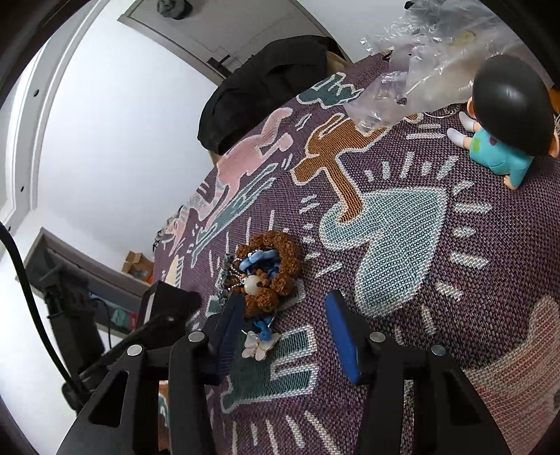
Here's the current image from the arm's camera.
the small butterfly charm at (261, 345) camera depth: 17 centimeters
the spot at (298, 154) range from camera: 29 centimeters
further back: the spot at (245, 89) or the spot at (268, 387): the spot at (245, 89)
